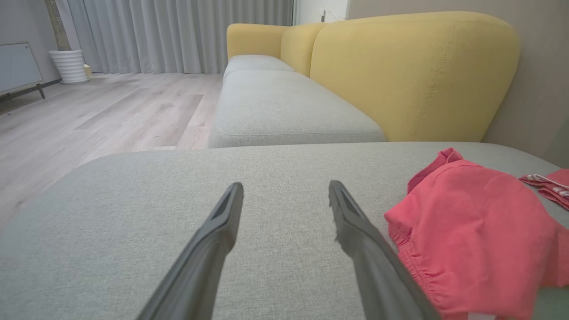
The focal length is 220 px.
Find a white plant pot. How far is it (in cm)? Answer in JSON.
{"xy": [68, 59], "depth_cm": 237.5}
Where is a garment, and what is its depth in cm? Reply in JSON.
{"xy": [481, 240], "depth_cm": 17.0}
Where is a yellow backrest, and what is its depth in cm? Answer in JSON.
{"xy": [419, 67], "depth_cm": 61.2}
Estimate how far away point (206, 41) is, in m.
3.223
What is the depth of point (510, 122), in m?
0.648
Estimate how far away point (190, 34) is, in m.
3.130
